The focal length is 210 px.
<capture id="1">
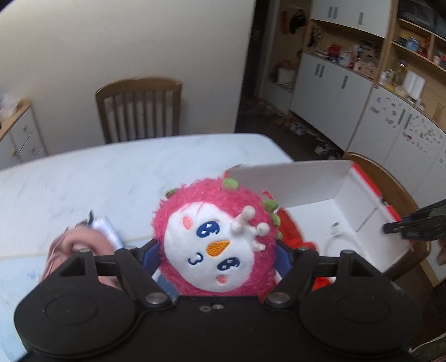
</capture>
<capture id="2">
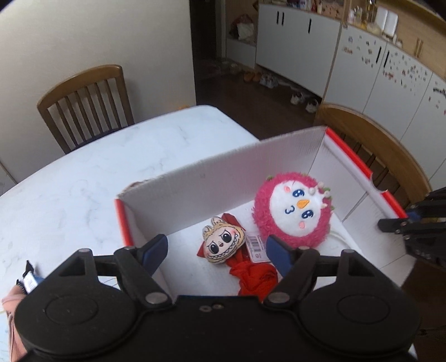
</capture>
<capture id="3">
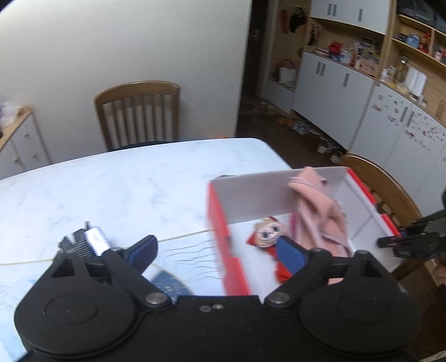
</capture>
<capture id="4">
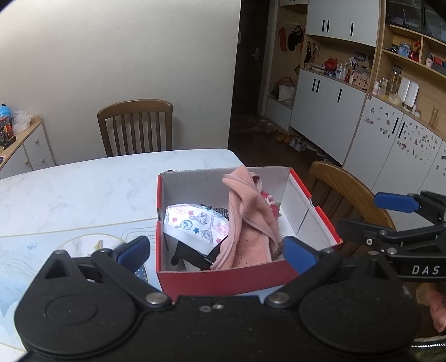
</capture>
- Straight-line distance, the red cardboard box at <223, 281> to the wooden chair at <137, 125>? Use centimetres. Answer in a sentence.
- I get 114.7 cm.
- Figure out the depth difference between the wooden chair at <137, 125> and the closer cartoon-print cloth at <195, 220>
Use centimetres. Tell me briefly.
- Close to 82.9 cm.
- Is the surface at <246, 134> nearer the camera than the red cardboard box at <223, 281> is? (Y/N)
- N.
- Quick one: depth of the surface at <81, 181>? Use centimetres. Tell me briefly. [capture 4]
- Roughly 50.8 cm from the viewpoint.
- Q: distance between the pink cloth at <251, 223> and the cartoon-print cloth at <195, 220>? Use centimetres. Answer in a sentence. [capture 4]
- I'd say 8.9 cm.
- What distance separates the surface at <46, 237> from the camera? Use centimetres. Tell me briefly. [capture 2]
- 25.8 cm.
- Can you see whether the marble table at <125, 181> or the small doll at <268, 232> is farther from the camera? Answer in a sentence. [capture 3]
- The marble table is deeper.
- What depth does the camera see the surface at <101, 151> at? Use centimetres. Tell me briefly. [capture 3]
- 111.3 cm or so.
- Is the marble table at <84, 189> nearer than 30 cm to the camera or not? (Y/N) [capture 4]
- N.
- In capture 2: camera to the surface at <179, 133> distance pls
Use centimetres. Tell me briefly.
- 40.2 cm, roughly.
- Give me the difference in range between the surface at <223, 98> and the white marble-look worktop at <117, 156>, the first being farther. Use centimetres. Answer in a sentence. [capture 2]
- Depth difference is 157.8 cm.
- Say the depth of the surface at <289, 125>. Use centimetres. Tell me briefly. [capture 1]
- Around 237.6 cm.
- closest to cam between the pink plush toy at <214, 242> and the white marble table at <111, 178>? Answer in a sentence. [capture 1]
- The pink plush toy is nearer.
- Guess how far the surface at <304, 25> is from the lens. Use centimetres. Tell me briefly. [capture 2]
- Roughly 130.1 cm.
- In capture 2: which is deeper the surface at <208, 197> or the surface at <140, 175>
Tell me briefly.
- The surface at <140, 175>, I'd say.
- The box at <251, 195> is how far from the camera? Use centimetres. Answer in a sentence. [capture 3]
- It's about 32.6 cm away.
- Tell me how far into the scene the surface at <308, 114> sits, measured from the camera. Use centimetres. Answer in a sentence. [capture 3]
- I'd say 217.1 cm.
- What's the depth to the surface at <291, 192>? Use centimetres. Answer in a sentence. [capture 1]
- It's roughly 35.4 cm from the lens.
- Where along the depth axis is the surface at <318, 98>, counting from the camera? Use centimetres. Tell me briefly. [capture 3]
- 193.9 cm, roughly.
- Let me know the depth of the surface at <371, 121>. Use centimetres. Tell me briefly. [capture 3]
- About 139.3 cm.
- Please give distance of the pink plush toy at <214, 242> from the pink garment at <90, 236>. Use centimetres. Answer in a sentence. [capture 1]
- I get 16.9 cm.
